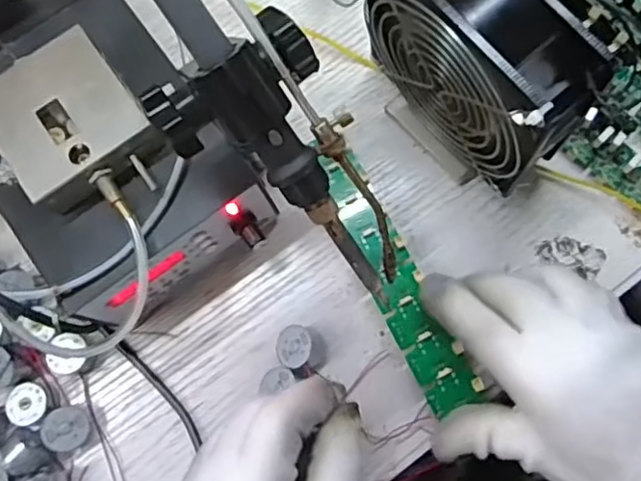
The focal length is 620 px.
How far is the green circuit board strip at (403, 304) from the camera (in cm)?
35.1
